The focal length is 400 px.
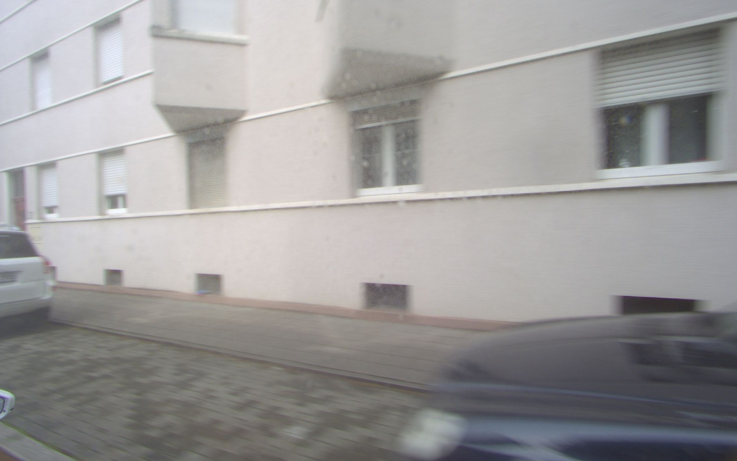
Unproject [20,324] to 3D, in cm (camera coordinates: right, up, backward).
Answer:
(-605, -157, -693)

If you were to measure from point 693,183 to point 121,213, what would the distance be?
10692 millimetres

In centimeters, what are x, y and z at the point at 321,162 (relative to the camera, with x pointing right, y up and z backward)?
(-79, 109, -667)

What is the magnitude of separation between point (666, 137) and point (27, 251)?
9.22 metres

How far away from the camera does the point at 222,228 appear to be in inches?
309

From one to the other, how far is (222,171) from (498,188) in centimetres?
544

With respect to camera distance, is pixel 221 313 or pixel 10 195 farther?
pixel 10 195

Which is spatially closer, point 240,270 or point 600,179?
point 600,179

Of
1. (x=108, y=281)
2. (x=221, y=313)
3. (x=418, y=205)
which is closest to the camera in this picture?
(x=418, y=205)

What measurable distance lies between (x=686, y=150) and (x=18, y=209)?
16.8 metres

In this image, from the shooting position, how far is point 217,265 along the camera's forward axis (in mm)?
7918

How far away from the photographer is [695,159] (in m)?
4.78

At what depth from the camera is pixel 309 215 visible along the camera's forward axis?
6807 millimetres

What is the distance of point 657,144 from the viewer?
4.63 m

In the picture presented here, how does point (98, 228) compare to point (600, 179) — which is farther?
point (98, 228)

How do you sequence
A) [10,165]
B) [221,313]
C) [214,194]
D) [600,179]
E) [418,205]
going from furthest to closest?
[10,165]
[214,194]
[221,313]
[418,205]
[600,179]

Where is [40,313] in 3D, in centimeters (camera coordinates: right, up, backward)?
(-554, -134, -673)

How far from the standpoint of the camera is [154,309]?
24.6ft

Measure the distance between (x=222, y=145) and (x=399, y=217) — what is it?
4199mm

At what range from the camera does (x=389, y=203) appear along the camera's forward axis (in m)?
6.03

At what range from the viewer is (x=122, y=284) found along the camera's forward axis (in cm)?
986

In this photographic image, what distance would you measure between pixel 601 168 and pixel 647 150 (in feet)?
2.23

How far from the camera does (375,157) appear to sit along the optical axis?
317 inches
